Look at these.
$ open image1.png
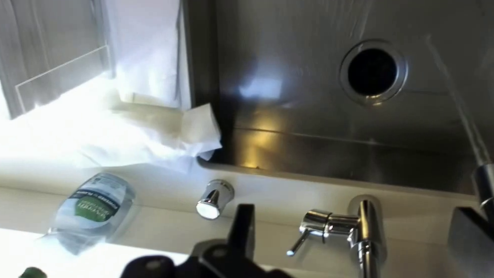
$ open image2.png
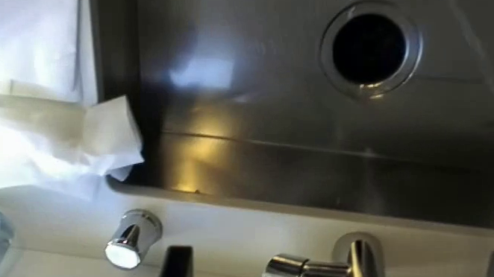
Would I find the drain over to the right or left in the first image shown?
right
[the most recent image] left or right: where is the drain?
right
